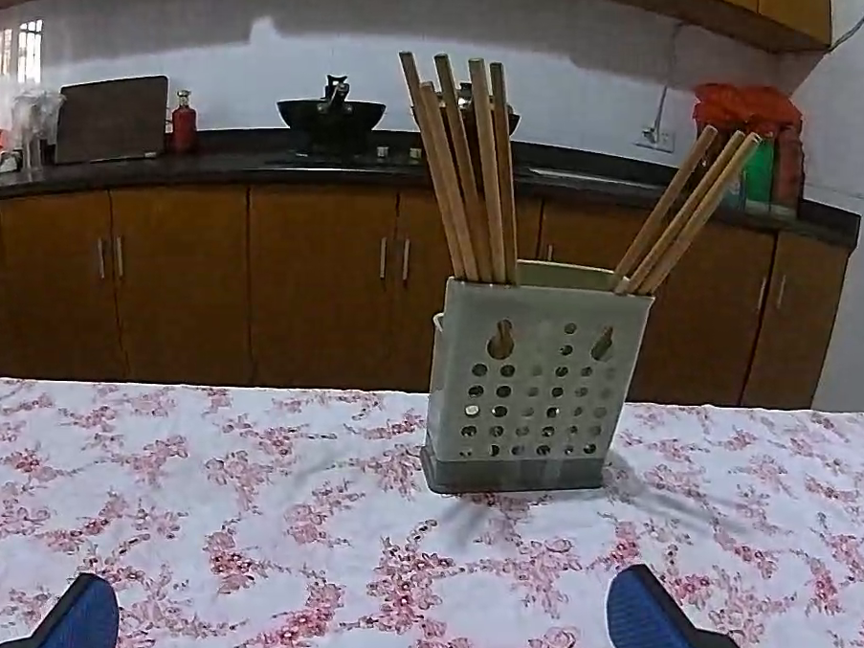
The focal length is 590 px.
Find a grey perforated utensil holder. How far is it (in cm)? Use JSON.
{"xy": [533, 365], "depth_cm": 35.1}
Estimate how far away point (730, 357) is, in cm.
161.0
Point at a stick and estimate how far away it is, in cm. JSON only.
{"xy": [458, 131], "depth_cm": 26.3}
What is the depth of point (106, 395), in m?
0.490
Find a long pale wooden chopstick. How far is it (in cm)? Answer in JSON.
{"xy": [654, 278], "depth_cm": 32.6}
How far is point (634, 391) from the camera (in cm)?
166.1
